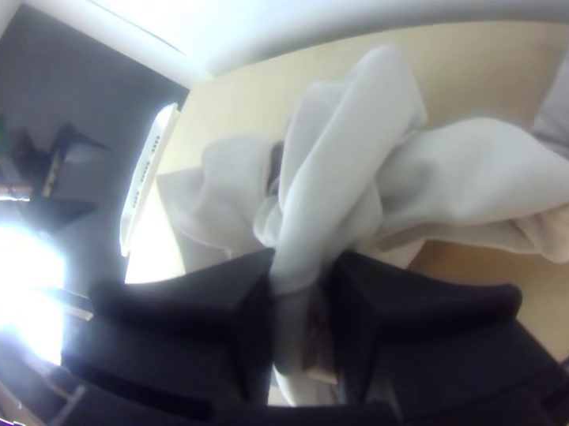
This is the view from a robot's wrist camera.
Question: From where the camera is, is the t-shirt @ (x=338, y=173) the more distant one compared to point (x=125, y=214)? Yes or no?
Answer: no

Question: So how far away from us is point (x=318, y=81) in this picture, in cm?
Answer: Around 33.6 cm.

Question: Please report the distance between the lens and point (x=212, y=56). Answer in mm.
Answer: Roughly 970 mm from the viewpoint.

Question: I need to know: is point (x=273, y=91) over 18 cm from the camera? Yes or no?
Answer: yes

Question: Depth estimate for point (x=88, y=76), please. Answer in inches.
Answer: I'd estimate 47.8 in.

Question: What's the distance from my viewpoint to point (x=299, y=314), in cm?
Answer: I'd say 9.1 cm.

